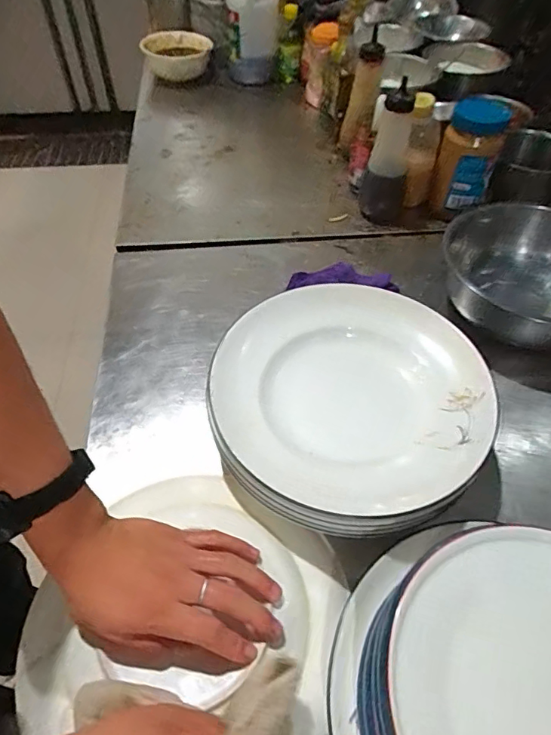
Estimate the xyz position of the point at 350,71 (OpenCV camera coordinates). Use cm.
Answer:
(15.2, -60.0, 98.2)

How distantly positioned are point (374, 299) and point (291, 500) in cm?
28.4

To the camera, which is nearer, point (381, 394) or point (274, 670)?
point (274, 670)

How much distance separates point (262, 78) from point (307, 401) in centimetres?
106.7

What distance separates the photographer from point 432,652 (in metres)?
0.359

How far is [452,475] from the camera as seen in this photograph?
0.448 meters

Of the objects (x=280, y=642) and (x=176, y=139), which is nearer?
(x=280, y=642)

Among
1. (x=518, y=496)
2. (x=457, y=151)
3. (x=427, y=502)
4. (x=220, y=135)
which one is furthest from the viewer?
(x=220, y=135)

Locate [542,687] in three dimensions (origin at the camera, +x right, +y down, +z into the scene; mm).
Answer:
(192, 231, 349)

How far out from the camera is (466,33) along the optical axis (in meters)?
1.120

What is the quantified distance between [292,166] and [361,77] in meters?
0.215

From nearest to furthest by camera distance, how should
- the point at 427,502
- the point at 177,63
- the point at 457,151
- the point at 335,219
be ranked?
the point at 427,502, the point at 457,151, the point at 335,219, the point at 177,63

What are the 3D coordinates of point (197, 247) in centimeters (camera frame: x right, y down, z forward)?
(-12.9, -19.9, 80.3)

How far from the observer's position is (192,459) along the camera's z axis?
21.98 inches

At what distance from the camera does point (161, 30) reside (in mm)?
1348

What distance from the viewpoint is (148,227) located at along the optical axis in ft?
2.856

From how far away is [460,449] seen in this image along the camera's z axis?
1.564ft

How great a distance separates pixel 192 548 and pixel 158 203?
2.295 ft

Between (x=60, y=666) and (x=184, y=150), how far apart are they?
97.4cm

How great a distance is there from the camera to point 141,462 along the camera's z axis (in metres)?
0.557

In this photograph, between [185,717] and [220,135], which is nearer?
[185,717]

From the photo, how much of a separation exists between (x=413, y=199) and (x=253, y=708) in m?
0.789

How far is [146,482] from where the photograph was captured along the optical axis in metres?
0.545
